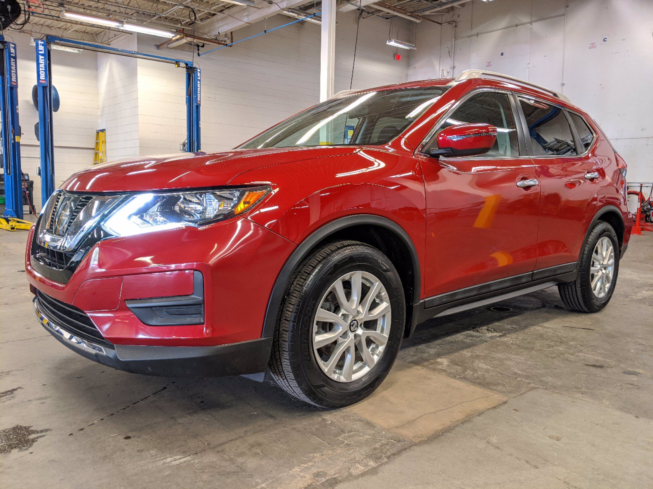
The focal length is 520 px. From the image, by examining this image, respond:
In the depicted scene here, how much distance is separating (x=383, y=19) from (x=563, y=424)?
17.2 meters

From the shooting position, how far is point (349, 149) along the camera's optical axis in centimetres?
217

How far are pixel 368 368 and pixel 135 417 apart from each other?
0.94 meters

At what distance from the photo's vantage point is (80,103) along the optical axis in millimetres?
15391

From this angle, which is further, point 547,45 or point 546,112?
point 547,45

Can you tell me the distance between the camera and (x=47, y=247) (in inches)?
79.0

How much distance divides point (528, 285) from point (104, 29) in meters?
15.6

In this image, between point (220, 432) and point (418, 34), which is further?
point (418, 34)

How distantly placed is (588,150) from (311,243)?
247cm

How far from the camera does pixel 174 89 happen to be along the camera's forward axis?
46.6 ft

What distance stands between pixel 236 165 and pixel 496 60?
49.1 ft

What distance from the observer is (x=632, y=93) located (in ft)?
39.6

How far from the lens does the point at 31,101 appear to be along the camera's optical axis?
14.7 m

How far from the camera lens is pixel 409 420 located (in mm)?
1994

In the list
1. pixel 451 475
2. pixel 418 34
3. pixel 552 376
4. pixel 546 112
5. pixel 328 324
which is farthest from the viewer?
pixel 418 34

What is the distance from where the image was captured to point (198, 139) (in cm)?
1141

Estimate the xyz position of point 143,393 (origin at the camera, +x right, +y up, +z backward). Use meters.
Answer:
(-0.79, -0.64, -2.22)

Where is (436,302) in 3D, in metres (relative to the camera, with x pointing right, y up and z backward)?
(0.52, -0.28, -2.44)

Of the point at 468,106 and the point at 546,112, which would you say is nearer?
the point at 468,106

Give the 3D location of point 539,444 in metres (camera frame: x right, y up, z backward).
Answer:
(0.75, -0.70, -1.82)

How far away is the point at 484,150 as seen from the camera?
2322 mm

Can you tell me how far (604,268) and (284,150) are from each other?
108 inches

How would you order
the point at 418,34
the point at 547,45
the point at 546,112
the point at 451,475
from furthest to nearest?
1. the point at 418,34
2. the point at 547,45
3. the point at 546,112
4. the point at 451,475
